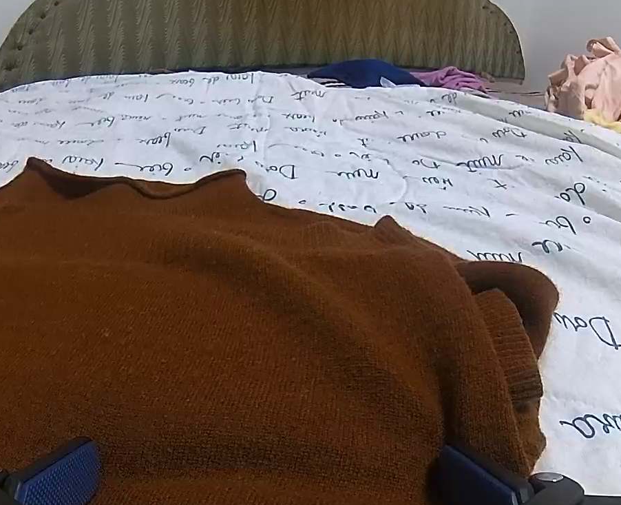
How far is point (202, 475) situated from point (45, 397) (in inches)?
2.31

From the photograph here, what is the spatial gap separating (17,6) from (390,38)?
117.9cm

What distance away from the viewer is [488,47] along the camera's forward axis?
196.9 cm

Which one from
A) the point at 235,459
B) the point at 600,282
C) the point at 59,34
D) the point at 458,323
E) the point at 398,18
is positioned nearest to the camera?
the point at 235,459

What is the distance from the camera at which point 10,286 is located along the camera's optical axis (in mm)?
202

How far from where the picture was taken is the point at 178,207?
1.000 feet

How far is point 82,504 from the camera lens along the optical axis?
10.9 cm

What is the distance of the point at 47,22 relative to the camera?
1046mm

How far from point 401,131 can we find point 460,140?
6.6cm

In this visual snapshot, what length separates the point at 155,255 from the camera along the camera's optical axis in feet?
0.79

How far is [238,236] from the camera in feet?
0.75

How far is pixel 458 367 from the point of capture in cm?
15.7

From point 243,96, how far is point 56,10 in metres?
0.78

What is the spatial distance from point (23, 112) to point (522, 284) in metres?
0.59

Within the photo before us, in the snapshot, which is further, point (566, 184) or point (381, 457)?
point (566, 184)

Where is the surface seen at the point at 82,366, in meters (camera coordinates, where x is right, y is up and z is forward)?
(-0.077, -0.037, 0.158)

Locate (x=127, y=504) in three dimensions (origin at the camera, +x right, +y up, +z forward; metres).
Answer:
(-0.048, -0.065, 0.117)

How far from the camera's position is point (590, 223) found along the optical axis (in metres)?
0.33

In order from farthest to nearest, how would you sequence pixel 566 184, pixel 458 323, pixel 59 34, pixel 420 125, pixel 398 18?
pixel 398 18 > pixel 59 34 > pixel 420 125 > pixel 566 184 > pixel 458 323

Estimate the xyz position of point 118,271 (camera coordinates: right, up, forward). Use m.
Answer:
(-0.086, -0.007, 0.220)

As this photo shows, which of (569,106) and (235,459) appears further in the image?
(569,106)

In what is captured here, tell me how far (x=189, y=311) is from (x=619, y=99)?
103.0 centimetres

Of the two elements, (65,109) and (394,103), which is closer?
(65,109)
